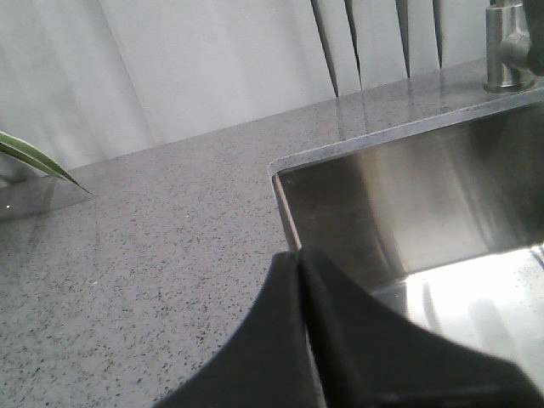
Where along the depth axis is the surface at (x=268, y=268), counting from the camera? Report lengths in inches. 11.1 in
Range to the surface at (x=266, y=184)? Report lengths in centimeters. 39.6 cm
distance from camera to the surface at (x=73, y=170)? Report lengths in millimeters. 568 mm
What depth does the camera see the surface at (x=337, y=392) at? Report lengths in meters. 0.063 m
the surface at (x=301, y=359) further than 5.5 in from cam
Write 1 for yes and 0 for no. 0
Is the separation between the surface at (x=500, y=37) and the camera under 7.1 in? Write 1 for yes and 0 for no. 0
